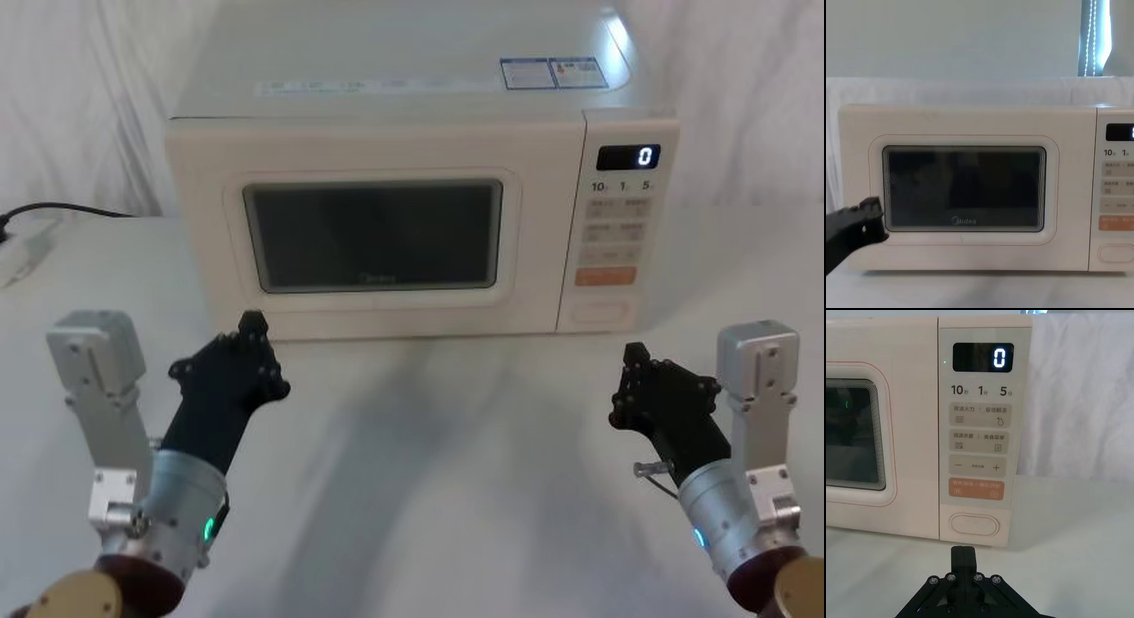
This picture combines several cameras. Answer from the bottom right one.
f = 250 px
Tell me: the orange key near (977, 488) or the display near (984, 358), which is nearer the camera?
display

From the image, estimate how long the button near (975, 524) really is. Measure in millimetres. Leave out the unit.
58

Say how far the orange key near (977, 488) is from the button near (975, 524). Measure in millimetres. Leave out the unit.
47

